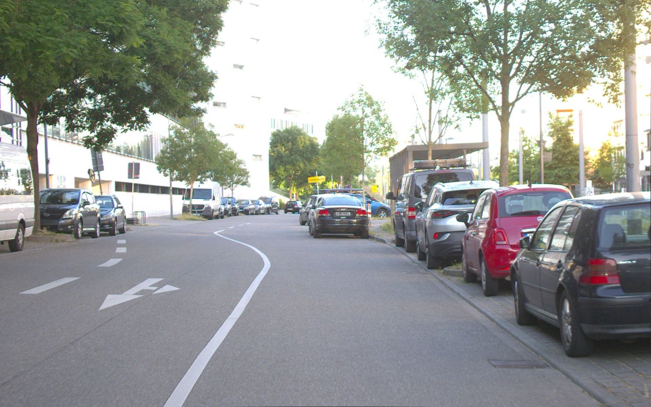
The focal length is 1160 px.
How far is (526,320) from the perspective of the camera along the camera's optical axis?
1268 centimetres

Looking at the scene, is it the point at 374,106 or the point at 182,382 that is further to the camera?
the point at 374,106

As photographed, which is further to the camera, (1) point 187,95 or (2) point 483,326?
(1) point 187,95

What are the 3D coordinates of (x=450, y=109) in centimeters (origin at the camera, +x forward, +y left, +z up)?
(3343, -367, 258)

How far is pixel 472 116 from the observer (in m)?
33.2

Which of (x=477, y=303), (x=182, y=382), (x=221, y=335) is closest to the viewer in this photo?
(x=182, y=382)

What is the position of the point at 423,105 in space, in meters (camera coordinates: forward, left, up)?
(33.66, -2.91, 2.70)

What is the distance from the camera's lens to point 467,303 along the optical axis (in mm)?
15818

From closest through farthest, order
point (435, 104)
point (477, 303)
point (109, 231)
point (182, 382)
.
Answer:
point (182, 382), point (477, 303), point (435, 104), point (109, 231)

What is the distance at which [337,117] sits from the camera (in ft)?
236

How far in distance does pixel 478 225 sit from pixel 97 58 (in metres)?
8.13

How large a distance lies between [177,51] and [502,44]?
13443 mm

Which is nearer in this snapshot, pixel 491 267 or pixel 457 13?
pixel 491 267

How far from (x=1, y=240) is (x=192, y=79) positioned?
1071cm

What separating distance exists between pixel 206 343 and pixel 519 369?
3075 millimetres

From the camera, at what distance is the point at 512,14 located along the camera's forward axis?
21167mm

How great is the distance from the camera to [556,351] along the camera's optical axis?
35.7 feet

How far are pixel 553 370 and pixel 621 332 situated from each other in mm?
770

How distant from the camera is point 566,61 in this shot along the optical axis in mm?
18830

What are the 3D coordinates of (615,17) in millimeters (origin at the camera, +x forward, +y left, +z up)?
(18500, -4652, 2880)

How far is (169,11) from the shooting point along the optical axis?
3243 cm

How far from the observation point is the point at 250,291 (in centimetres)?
1686

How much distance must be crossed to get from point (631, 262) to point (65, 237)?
2533 cm
